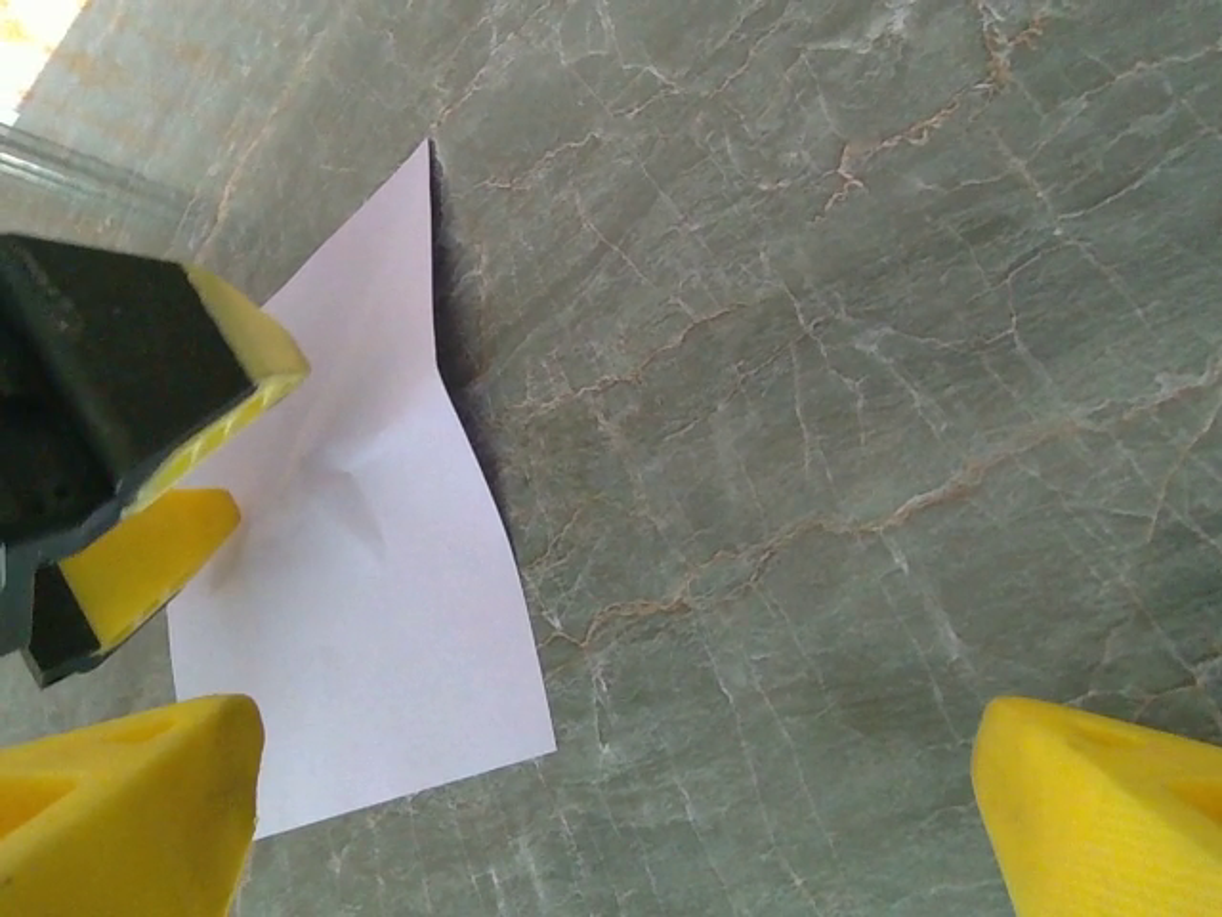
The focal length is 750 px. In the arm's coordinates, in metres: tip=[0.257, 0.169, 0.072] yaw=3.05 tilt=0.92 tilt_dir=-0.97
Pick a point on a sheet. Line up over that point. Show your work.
Sheet: at (382, 631)
Where the gripper would land: (822, 693)
Gap right in the image ≈ -0.135 m
Gap up in the image ≈ 0.009 m
Image right, in the arm's axes = (cos(yaw), sin(yaw)) = (cos(3.05), sin(3.05)) = (-0.996, 0.091)
Image up, in the arm's axes = (-sin(yaw), cos(yaw)) = (-0.091, -0.996)
Move = gap right × image right + gap up × image up = -0.135 × (-0.996, 0.091) + 0.009 × (-0.091, -0.996) = (0.134, -0.021) m
Target = tip + move = (0.257, 0.169) + (0.134, -0.021) = (0.391, 0.148) m
Distance to move = √(0.134² + (-0.021)²) = 0.136 m
Already lined up (within 0.02 m)? 0.136 ≥ 0.02, so no
